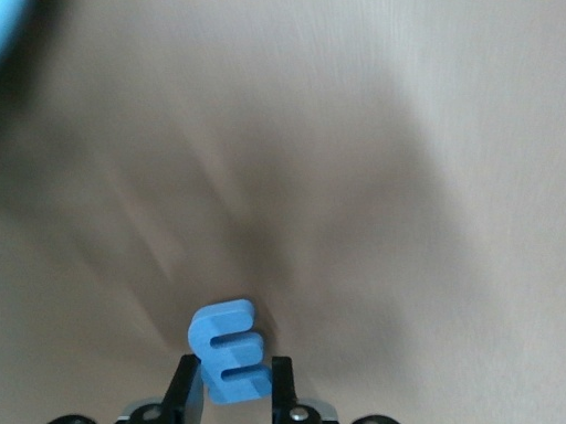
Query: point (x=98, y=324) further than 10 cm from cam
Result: Yep
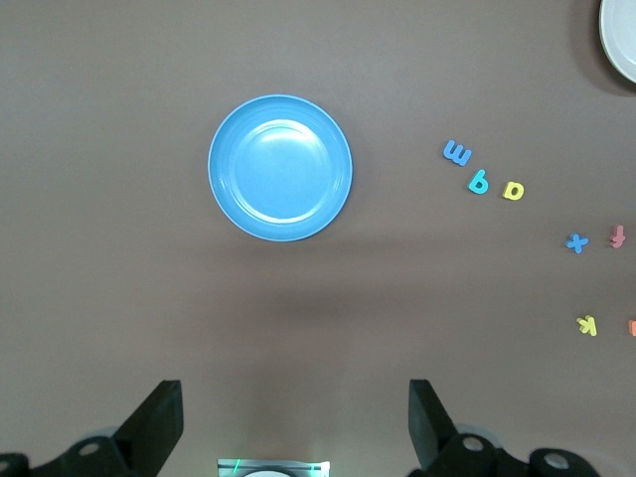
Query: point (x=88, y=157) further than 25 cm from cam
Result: Yep
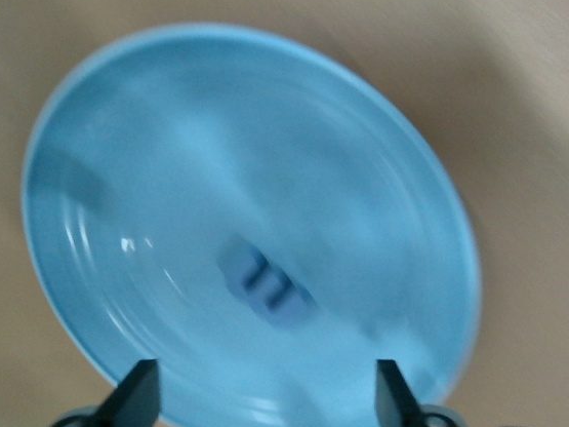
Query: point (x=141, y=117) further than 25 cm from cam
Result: Nope
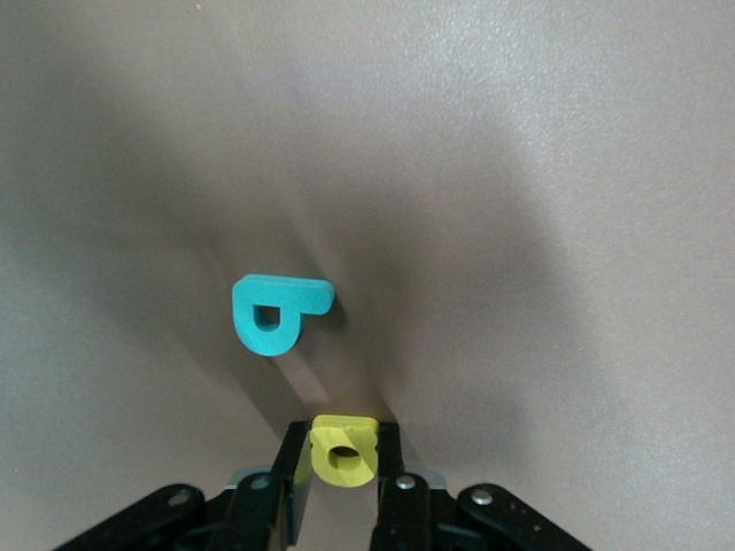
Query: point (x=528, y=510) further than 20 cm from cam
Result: Nope
